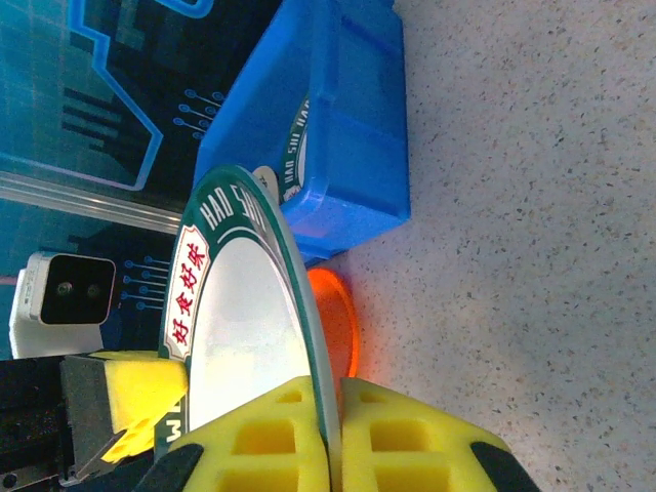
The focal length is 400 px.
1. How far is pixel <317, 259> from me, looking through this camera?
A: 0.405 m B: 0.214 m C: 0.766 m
A: 0.405 m
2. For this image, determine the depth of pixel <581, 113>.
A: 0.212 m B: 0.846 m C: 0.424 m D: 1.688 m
A: 0.212 m
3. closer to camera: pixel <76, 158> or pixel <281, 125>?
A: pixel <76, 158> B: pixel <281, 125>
B: pixel <281, 125>
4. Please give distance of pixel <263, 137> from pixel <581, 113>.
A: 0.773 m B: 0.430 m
B: 0.430 m
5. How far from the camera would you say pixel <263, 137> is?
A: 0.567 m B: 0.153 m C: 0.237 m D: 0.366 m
A: 0.567 m
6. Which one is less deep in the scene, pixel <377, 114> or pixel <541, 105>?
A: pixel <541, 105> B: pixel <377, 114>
A: pixel <541, 105>
